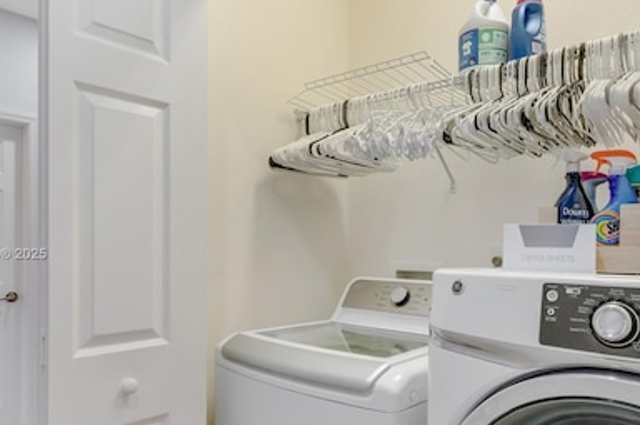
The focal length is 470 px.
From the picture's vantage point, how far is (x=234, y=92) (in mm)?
1703

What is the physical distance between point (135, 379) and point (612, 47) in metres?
1.36

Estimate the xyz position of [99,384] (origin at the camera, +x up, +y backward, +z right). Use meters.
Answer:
(-0.41, -1.15, -0.52)

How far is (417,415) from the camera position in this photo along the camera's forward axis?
1001 mm

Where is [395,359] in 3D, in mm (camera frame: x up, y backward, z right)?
(-346, -1077, 181)

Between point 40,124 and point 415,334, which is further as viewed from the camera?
point 415,334

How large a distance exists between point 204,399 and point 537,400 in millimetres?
956

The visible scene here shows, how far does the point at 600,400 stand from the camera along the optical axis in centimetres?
65

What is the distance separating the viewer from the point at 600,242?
937mm

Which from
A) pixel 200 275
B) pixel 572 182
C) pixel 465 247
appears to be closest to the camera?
pixel 572 182

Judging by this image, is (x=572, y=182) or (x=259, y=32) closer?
(x=572, y=182)

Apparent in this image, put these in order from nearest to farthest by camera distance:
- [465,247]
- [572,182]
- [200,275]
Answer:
[572,182], [200,275], [465,247]

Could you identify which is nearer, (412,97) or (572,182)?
(572,182)

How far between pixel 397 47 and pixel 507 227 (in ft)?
3.84

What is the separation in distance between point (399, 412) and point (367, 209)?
3.60 feet

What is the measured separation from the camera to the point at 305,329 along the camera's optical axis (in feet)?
5.19

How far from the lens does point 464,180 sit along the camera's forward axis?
5.52 feet

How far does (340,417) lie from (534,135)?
81 cm

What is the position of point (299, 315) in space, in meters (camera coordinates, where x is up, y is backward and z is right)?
(-0.40, -1.83, -0.07)

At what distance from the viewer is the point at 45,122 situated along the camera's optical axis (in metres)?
1.13

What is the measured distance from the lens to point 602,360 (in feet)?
2.12

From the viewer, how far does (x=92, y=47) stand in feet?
3.97

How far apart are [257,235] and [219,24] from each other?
715mm
